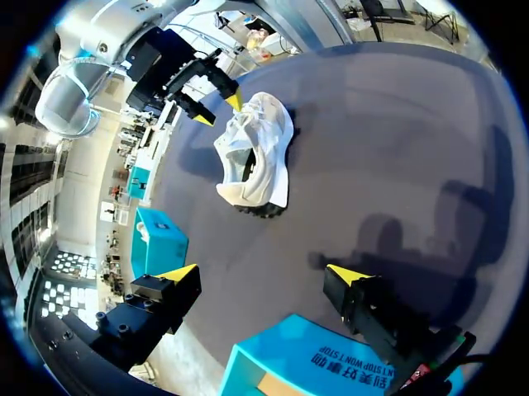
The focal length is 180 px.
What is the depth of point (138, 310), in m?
0.05
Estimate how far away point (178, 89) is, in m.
0.19
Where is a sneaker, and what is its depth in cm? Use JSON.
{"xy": [257, 157], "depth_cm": 27.9}
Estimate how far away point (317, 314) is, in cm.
23.5
